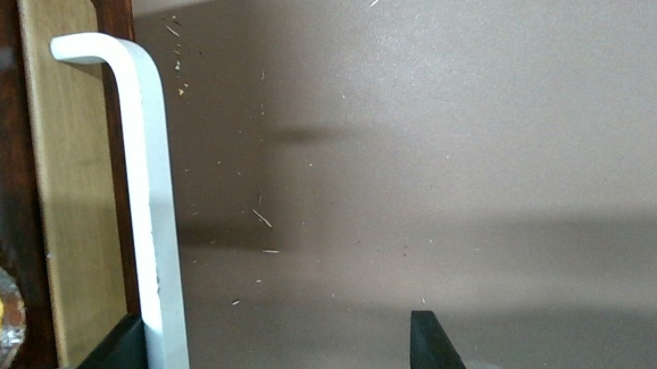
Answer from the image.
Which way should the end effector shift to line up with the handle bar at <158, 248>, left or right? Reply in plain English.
Compared with the jaws, the handle bar at <158, 248> is off to the left.
